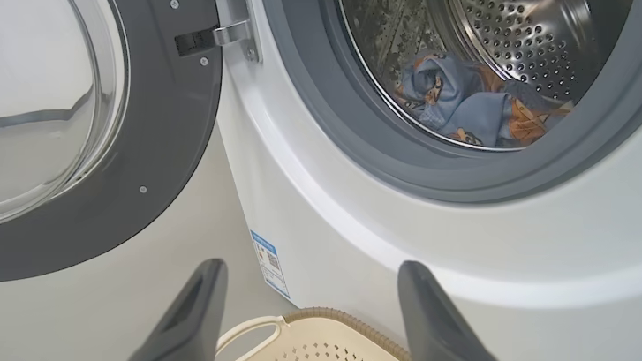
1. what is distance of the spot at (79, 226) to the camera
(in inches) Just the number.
19.1
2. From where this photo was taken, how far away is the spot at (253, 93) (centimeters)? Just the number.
51.3
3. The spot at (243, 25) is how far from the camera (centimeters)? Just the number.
46.4
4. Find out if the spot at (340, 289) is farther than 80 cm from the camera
nope
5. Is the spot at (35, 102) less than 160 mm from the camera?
nope
